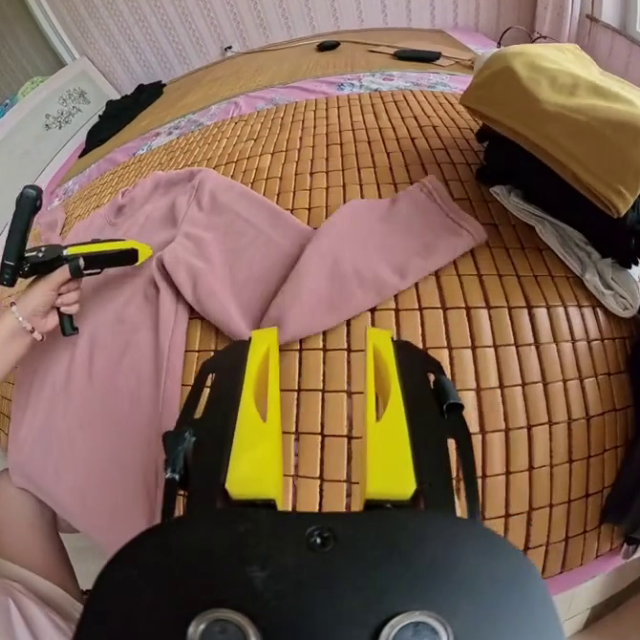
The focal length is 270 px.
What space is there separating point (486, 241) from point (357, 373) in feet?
0.743

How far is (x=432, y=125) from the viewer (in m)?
0.399

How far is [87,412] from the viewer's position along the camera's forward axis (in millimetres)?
281

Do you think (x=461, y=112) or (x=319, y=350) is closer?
(x=319, y=350)

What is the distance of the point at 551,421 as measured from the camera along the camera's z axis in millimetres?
191

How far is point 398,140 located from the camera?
0.390 meters

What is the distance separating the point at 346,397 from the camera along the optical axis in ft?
0.803

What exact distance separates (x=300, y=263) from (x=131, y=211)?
0.418 metres

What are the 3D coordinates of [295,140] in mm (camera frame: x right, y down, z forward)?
(-46, -336, 438)

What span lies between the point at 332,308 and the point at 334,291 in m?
0.018

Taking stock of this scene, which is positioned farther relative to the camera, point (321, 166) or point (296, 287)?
point (321, 166)

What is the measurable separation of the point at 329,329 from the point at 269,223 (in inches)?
6.85

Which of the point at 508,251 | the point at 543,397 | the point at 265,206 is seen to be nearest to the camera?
the point at 543,397

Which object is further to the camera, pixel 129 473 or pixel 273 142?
pixel 273 142

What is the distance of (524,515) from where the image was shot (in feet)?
0.533

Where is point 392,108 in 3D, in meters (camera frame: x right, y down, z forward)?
(0.148, -0.438, 0.443)

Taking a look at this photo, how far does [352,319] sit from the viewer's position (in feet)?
0.903

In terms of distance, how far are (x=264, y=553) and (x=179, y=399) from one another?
27.3cm

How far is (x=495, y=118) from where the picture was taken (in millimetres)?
224

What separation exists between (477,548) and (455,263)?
294mm

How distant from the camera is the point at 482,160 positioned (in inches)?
13.35

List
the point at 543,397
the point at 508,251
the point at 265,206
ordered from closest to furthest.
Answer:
1. the point at 543,397
2. the point at 508,251
3. the point at 265,206

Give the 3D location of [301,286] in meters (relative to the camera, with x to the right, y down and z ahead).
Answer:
(-0.020, -0.036, 0.281)
